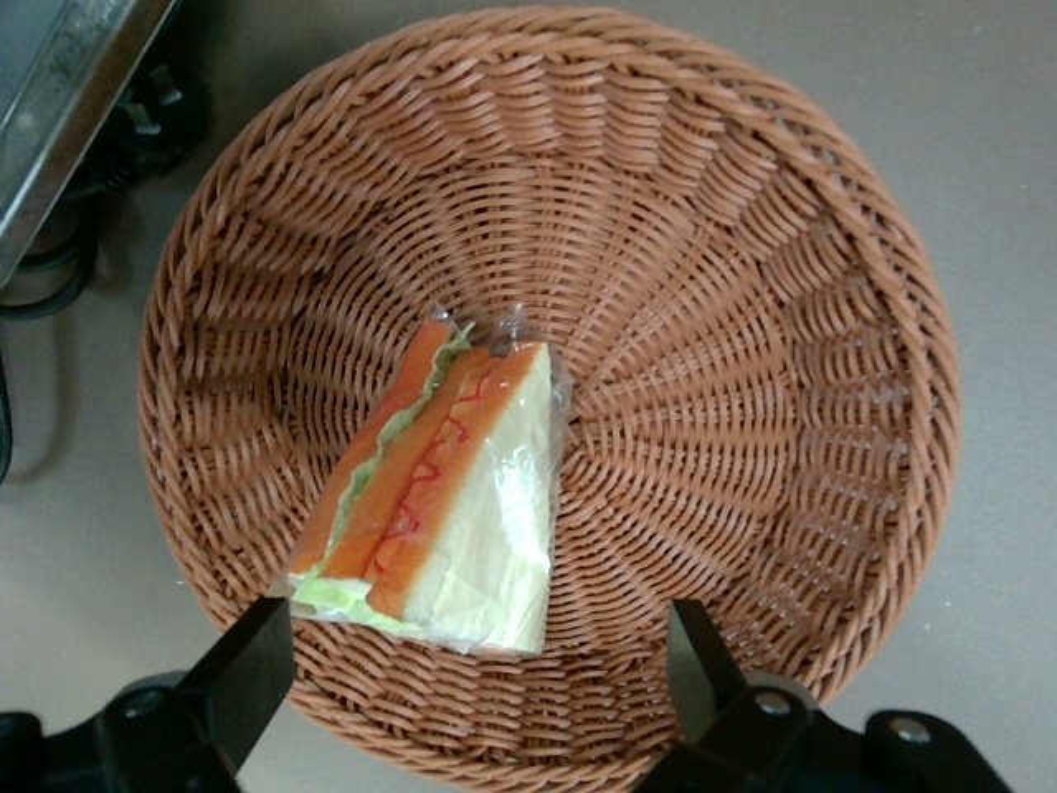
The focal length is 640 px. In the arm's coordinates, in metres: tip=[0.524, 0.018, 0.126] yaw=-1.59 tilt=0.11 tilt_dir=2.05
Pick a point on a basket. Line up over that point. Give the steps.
Basket: pixel (775, 331)
Spot straight below the gripper: (507, 539)
Offset right in the image ≈ 0.097 m
Offset up in the image ≈ 0.060 m
Image right, in the arm's axes = (cos(yaw), sin(yaw)) = (cos(-1.59), sin(-1.59)) = (-0.019, -1.000)
Image up, in the arm's axes = (-sin(yaw), cos(yaw)) = (1.000, -0.019)
Move = offset right × image right + offset up × image up = 0.097 × (-0.019, -1.000) + 0.060 × (1.000, -0.019) = (0.058, -0.098) m
Goal = tip + move = (0.524, 0.018) + (0.058, -0.098) = (0.582, -0.080) m
Distance to move = √(0.058² + (-0.098)²) = 0.114 m
Lined up already (within 0.02 m)? 0.114 ≥ 0.02, so no
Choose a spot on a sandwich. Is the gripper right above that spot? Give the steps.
Sandwich: pixel (440, 496)
Spot straight below the gripper: (507, 539)
Offset right in the image ≈ -0.015 m
Offset up in the image ≈ 0.023 m
Image right, in the arm's axes = (cos(yaw), sin(yaw)) = (cos(-1.59), sin(-1.59)) = (-0.019, -1.000)
Image up, in the arm's axes = (-sin(yaw), cos(yaw)) = (1.000, -0.019)
Move = offset right × image right + offset up × image up = -0.015 × (-0.019, -1.000) + 0.023 × (1.000, -0.019) = (0.023, 0.015) m
Goal = tip + move = (0.524, 0.018) + (0.023, 0.015) = (0.547, 0.033) m
Distance to move = √(0.023² + 0.015²) = 0.027 m
Lined up (within 0.02 m)? 0.027 ≥ 0.02, so no
